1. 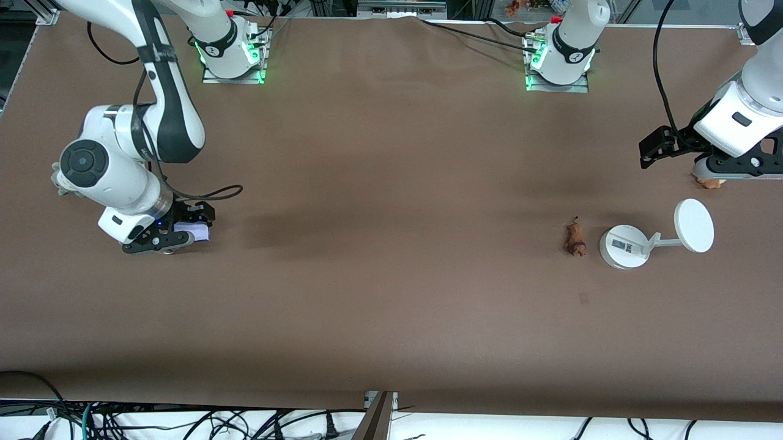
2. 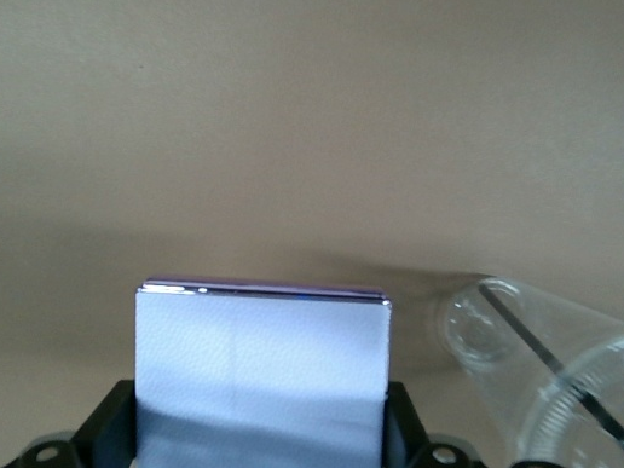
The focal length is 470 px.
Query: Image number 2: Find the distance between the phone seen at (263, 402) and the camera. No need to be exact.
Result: about 135 mm
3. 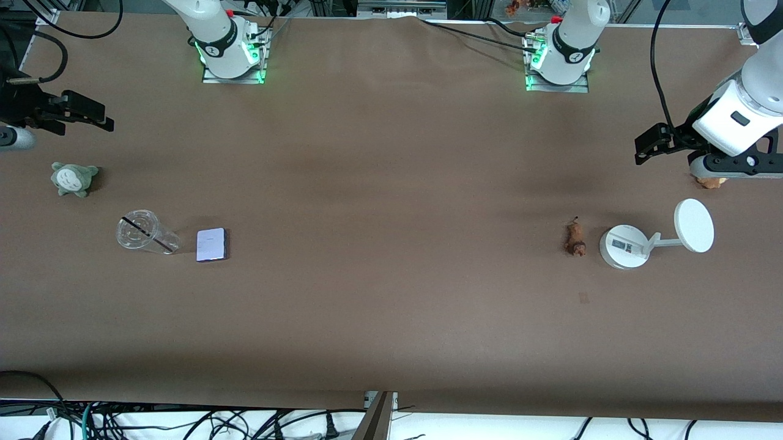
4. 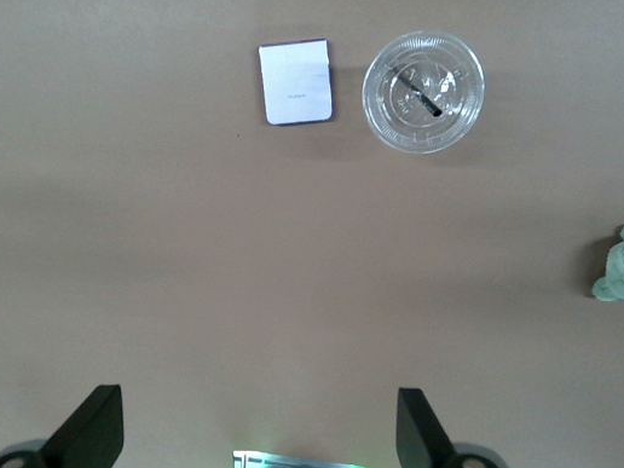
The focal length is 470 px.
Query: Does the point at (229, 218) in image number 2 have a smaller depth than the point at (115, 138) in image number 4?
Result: yes
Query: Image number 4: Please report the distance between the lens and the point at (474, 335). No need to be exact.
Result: about 609 mm
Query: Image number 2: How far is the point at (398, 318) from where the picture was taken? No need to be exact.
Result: about 313 mm
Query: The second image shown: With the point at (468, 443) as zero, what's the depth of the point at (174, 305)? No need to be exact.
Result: about -199 mm
